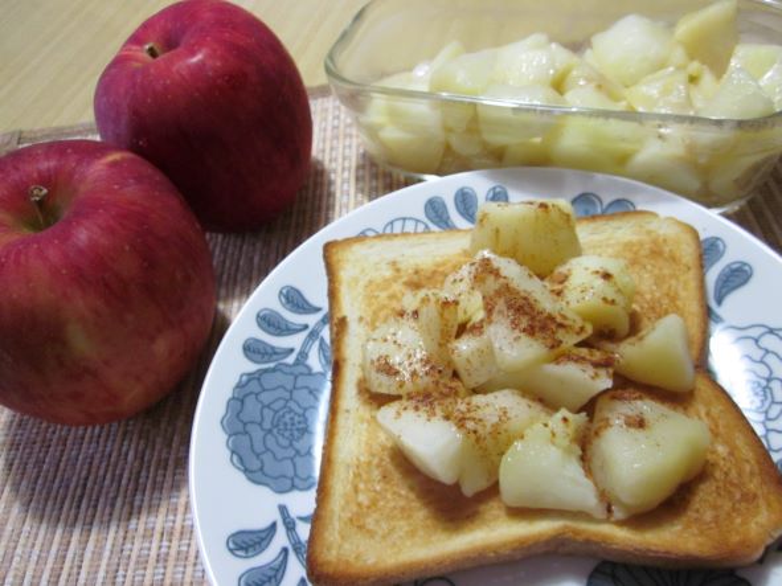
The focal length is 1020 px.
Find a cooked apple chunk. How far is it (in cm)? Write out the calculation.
Position in the image: (563, 378)
Edge pixels: (479, 389), (613, 371)
Apparent span = √((613 - 479)² + (389 - 371)²) = 135 px
Actual span ≈ 3.7 cm
Distance from the camera = focal length × actual span / apparent span = 1020 × 3.7 / 135 = 28.0 cm
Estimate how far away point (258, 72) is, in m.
0.35
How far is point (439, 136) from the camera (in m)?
0.37
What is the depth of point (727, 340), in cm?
31.2
